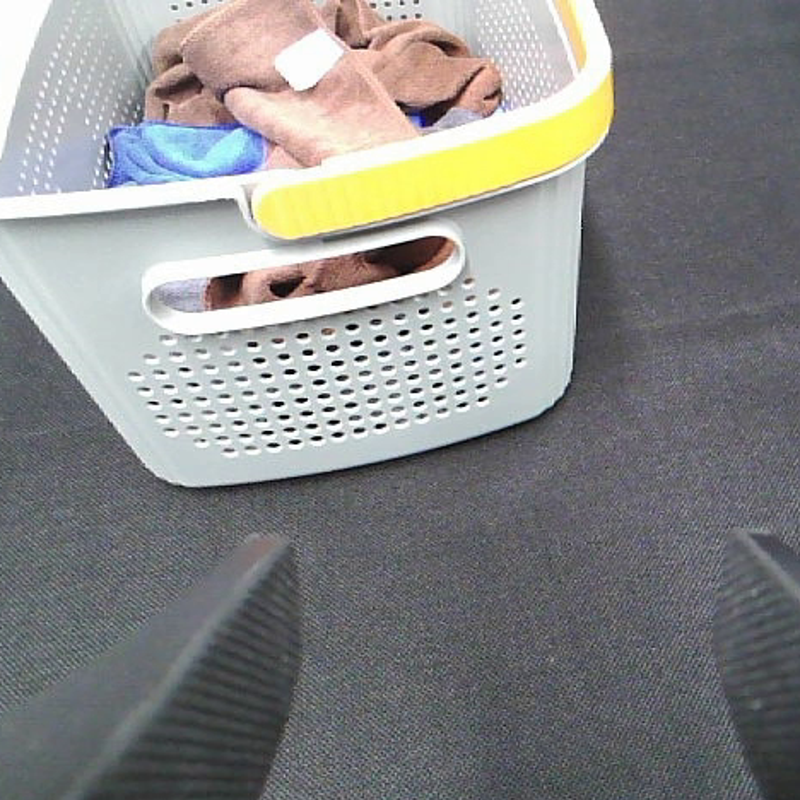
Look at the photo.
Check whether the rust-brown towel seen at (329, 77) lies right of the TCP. no
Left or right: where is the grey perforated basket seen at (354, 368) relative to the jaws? left
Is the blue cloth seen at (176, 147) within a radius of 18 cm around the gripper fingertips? no
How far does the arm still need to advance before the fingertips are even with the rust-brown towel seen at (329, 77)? 15.4 in
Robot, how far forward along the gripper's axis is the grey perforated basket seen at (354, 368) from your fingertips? 9.4 in
